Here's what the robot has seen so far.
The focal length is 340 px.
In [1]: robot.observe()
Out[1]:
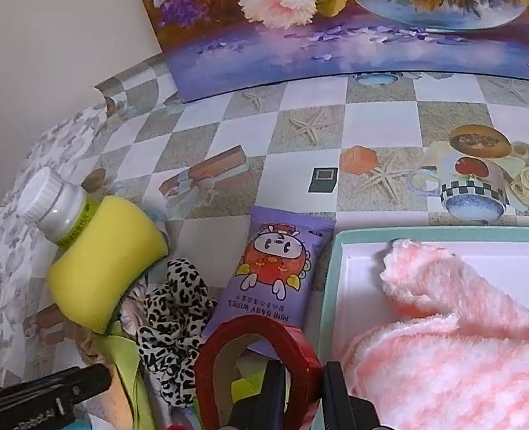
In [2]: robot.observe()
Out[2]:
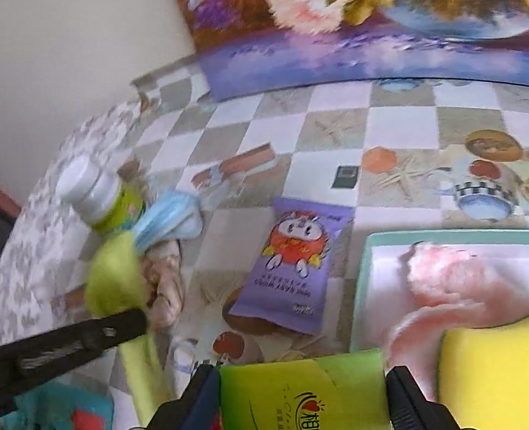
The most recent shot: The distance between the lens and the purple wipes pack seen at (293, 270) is 22.8 cm.
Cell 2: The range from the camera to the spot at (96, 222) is 30.4 cm.
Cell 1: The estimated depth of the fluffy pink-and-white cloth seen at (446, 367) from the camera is 12.3 cm.
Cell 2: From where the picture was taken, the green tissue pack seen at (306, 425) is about 9.8 cm away.
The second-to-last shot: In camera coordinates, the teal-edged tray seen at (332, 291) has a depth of 18.3 cm.
